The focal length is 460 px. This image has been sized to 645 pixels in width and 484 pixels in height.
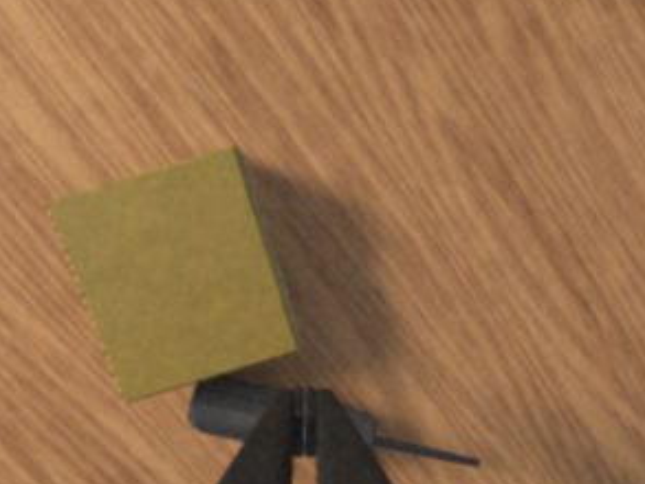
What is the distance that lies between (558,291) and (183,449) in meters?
0.173

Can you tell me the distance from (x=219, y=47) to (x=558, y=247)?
0.157 metres

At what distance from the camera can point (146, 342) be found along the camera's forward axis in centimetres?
15.0

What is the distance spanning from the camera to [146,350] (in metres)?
0.151

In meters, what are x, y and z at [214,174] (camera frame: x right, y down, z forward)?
(-0.034, -0.020, 0.149)

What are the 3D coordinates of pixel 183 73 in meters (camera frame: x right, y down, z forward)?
(-0.052, -0.062, 0.180)

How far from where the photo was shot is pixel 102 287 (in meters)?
0.148

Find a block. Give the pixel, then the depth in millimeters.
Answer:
[179, 273], 150 millimeters

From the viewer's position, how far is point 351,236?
0.188 metres

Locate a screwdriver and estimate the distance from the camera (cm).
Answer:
[245,403], 16.9 cm

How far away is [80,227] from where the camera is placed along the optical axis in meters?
0.147

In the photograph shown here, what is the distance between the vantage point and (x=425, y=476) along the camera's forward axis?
0.197m

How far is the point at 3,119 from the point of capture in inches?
6.95

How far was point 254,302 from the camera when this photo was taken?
152 millimetres
